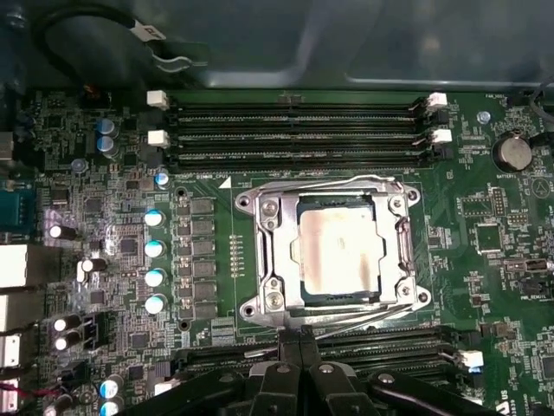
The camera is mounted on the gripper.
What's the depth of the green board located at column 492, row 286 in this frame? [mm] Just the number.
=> 192
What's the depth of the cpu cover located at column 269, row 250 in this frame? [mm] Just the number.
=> 174
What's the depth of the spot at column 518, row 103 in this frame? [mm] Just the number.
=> 210
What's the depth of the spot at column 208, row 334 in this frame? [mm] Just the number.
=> 169
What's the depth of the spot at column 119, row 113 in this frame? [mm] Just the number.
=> 178
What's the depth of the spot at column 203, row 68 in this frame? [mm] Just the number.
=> 174
